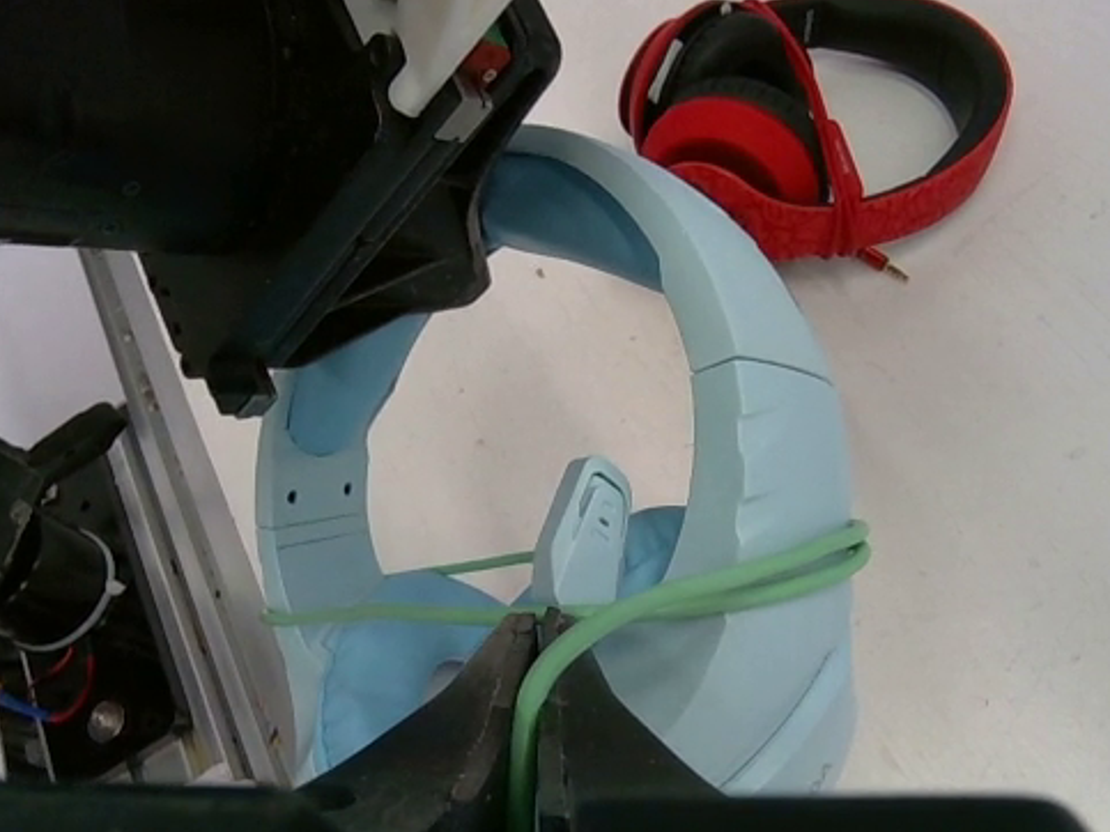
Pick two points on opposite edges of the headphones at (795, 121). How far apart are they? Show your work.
Real span: about 17.4 cm
Opposite edges: (622, 106), (998, 139)
Span in the image = sqrt((998 - 622)^2 + (139 - 106)^2) = 377 px
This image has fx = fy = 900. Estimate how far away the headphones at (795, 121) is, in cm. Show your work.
Distance from the camera = focal length * real span / span in the image = 900 * 17.4 / 377 = 41.5 cm
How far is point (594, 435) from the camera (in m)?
0.442
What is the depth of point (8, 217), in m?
0.138
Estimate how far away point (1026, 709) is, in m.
0.348
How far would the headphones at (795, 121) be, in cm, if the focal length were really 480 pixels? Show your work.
Distance from the camera = focal length * real span / span in the image = 480 * 17.4 / 377 = 22.2 cm
